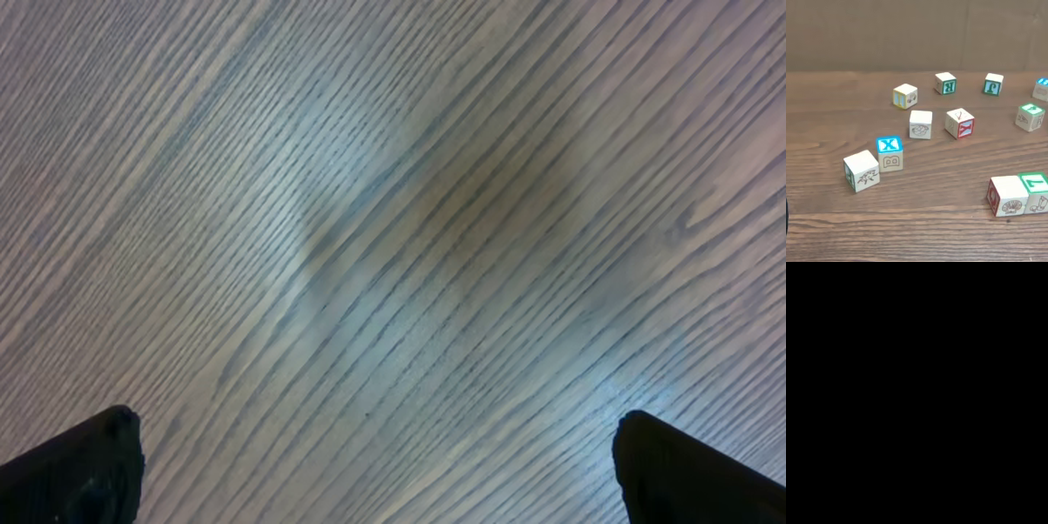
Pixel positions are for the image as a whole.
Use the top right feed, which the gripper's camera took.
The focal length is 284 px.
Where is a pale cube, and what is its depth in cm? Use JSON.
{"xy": [1007, 195], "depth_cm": 28.1}
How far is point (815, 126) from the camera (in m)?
0.428
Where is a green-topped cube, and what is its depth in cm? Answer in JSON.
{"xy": [1037, 190], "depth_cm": 28.8}
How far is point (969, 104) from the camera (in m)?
0.500
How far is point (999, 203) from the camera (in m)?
0.284
